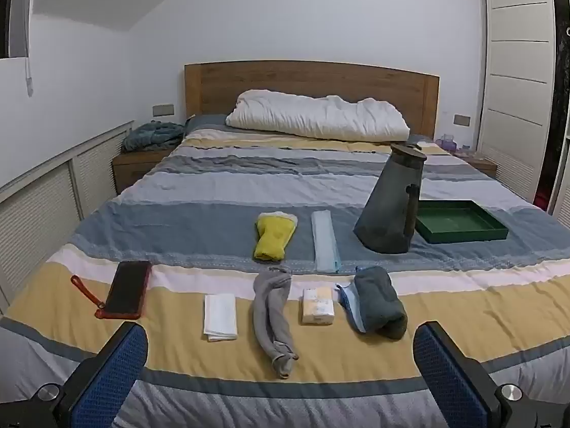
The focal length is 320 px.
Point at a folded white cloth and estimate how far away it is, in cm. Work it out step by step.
Pixel: (220, 317)
Edges: (204, 317), (236, 317)
Size in the image = 236 - 204 = 32 px
True size ≈ 5.1 cm
Distance = focal length * true size / size in the image = 320 * 5.1 / 32 = 51.0 cm
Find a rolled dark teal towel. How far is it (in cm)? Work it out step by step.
Pixel: (378, 302)
Edges: (349, 319), (397, 294)
Size in the image = sqrt((397 - 349)^2 + (319 - 294)^2) = 54 px
True size ≈ 8.7 cm
Distance = focal length * true size / size in the image = 320 * 8.7 / 54 = 51.6 cm
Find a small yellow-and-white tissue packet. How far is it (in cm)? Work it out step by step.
Pixel: (317, 307)
Edges: (301, 305), (333, 305)
Size in the image = 333 - 301 = 32 px
True size ≈ 5.4 cm
Distance = focal length * true size / size in the image = 320 * 5.4 / 32 = 54.0 cm
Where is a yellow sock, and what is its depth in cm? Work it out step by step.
Pixel: (274, 238)
Edges: (257, 234), (291, 238)
Size in the image = sqrt((291 - 257)^2 + (238 - 234)^2) = 34 px
True size ≈ 7.3 cm
Distance = focal length * true size / size in the image = 320 * 7.3 / 34 = 68.7 cm
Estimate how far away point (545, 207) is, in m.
1.540
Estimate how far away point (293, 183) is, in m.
1.079
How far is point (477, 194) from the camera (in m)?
1.075
